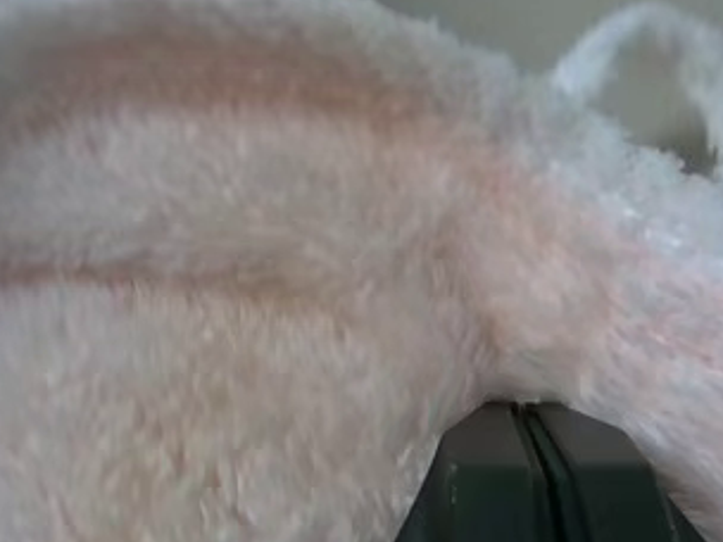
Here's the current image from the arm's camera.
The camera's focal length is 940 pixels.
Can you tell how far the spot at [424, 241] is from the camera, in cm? 9.5 cm.
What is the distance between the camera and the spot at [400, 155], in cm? 9.8 cm.
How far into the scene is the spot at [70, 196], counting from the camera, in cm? 9.6 cm.
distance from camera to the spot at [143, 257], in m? 0.094 m.
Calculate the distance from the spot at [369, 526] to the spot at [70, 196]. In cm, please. 4.4 cm.
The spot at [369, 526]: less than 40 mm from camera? No.
